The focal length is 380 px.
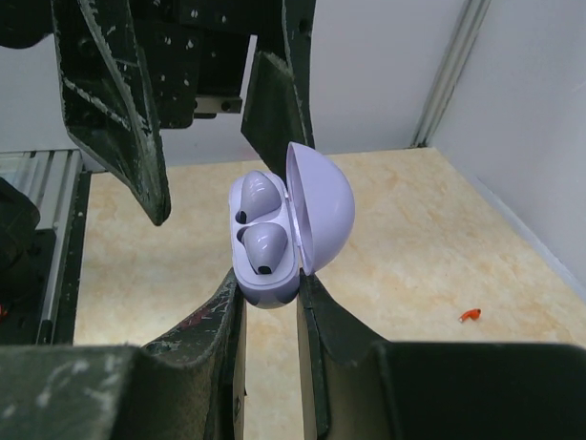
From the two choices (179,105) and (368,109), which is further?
(368,109)

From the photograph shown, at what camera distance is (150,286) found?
0.491 meters

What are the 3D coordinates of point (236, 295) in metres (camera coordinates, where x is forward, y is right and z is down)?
(0.114, -0.017, 0.023)

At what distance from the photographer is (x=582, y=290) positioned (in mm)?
579

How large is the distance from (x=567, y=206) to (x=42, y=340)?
76.6cm

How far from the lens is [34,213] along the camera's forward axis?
419 mm

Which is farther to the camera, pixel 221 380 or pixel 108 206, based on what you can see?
pixel 108 206

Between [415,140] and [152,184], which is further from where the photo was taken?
[415,140]

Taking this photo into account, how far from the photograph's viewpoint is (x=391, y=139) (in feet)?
2.905

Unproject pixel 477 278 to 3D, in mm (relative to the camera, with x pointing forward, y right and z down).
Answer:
(572, 283, 89)

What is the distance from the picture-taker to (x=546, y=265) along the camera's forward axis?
612 mm

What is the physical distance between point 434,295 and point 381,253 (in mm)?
99

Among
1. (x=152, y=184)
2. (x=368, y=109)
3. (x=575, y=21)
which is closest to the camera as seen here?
(x=152, y=184)

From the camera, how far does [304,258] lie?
0.111 meters

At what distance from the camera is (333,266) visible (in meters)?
0.554

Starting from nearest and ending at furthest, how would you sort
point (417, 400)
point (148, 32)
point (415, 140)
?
point (417, 400), point (148, 32), point (415, 140)

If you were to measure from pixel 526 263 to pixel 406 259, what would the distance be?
20.6 centimetres

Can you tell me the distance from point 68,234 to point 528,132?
0.767m

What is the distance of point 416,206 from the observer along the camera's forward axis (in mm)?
683

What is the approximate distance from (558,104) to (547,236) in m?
0.216

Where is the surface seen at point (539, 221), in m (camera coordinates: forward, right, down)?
(0.650, 0.429, 0.003)

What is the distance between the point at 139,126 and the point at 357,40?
26.22 inches

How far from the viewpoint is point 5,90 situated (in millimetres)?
586
